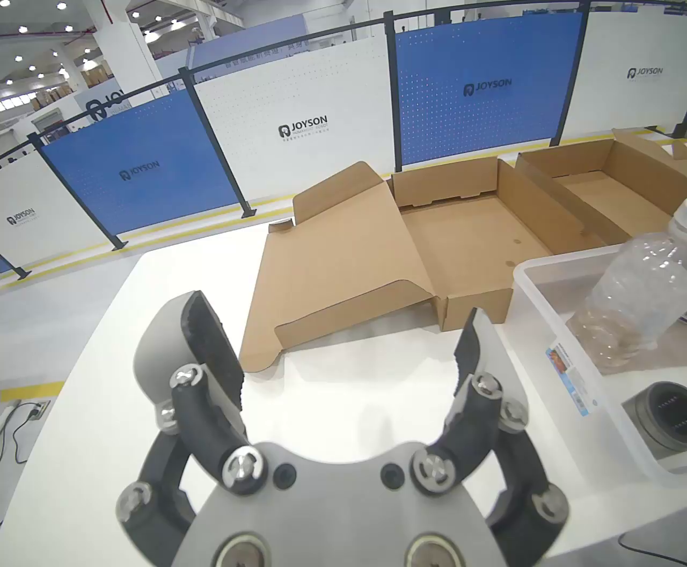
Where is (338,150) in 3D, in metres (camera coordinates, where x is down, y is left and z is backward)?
(-1.263, -0.002, -2.231)

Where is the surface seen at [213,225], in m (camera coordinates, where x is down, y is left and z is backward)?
(-0.674, 1.219, -2.477)

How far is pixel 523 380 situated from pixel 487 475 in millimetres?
106

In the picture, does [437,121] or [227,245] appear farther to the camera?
[437,121]

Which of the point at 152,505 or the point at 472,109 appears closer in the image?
the point at 152,505

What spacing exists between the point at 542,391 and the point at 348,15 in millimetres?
2600

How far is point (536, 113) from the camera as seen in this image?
81.54 inches

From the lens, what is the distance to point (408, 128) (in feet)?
7.014

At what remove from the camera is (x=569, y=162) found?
48.2 centimetres

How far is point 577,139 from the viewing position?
2203mm

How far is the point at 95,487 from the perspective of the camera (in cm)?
27.3

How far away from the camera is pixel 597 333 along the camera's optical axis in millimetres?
264

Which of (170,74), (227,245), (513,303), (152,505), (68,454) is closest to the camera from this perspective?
(152,505)

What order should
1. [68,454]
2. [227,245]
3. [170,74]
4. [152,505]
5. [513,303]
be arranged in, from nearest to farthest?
1. [152,505]
2. [513,303]
3. [68,454]
4. [227,245]
5. [170,74]

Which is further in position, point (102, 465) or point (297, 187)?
point (297, 187)

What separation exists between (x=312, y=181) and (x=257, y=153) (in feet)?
1.733

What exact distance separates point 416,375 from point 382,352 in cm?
4.9

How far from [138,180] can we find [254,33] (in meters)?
1.573

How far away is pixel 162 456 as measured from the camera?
7.5 centimetres

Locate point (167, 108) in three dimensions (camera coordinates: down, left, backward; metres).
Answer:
(-1.449, 1.329, -1.894)

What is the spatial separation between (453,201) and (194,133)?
7.785 ft

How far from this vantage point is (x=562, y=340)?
0.196m

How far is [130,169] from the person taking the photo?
2.182 meters
